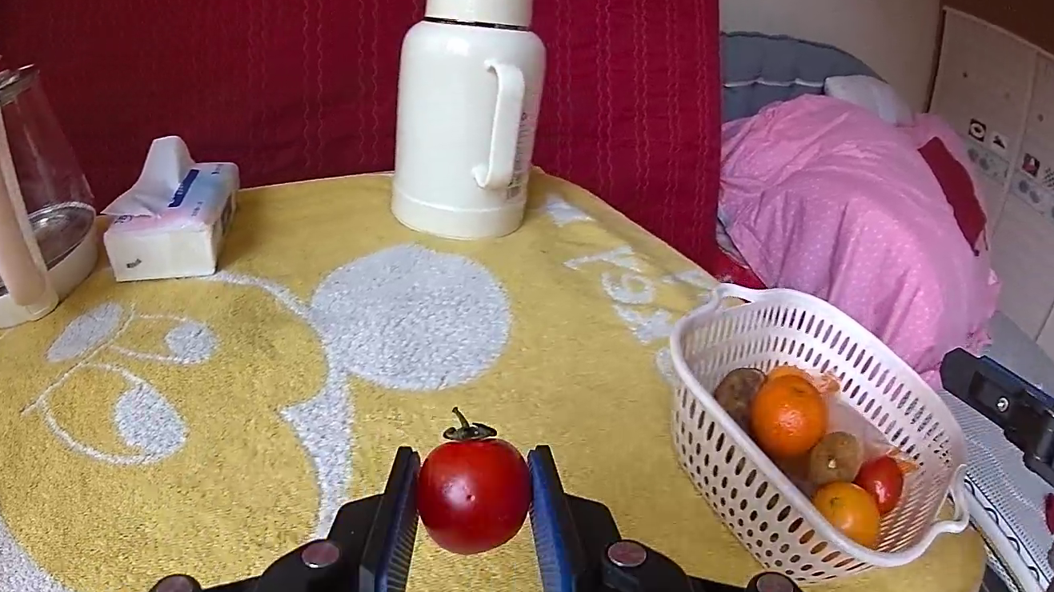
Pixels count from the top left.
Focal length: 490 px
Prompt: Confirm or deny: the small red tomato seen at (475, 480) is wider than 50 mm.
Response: No.

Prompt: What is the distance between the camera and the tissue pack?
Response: 304 mm.

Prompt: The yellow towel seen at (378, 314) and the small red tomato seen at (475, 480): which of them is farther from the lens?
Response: The yellow towel.

